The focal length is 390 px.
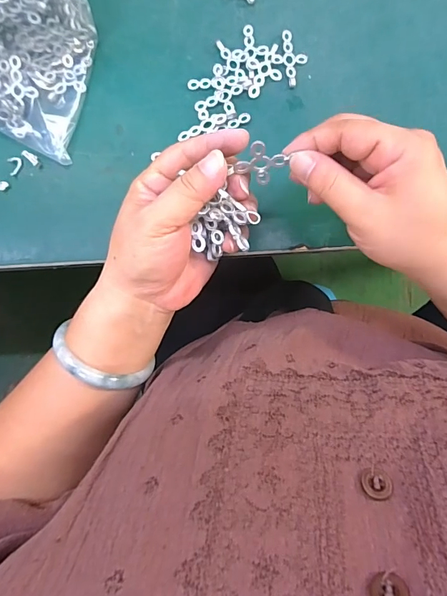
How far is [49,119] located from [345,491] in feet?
1.078

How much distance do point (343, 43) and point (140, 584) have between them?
36.6 centimetres

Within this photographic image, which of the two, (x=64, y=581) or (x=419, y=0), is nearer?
(x=64, y=581)

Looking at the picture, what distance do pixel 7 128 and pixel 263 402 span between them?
11.68 inches

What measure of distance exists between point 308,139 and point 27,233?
0.784 feet

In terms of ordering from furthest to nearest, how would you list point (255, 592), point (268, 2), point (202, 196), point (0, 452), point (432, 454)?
point (268, 2)
point (0, 452)
point (202, 196)
point (432, 454)
point (255, 592)

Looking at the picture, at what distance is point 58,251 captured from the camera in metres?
0.324

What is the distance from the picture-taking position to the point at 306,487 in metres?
0.173

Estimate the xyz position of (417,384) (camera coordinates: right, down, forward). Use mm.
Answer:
(102, 43, 204)

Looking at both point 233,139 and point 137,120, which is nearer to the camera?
point 233,139

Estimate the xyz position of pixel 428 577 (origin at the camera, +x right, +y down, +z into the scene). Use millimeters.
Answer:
(72, 95, 144)

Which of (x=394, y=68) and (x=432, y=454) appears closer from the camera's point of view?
(x=432, y=454)

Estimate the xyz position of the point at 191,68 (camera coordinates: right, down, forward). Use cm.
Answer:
(-2.7, -19.6, 30.7)

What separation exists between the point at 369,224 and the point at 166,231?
0.362 feet

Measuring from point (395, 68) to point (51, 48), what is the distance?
280 millimetres

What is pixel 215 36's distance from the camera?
30.6 cm

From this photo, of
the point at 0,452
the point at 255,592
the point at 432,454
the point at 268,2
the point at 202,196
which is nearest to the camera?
the point at 255,592

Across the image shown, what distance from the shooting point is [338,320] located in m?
0.291

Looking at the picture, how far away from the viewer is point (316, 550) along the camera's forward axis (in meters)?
0.157

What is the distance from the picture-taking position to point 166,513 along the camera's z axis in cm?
17.0

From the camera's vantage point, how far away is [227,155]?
8.53 inches

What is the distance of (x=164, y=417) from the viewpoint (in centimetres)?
21.3

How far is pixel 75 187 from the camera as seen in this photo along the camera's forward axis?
321mm
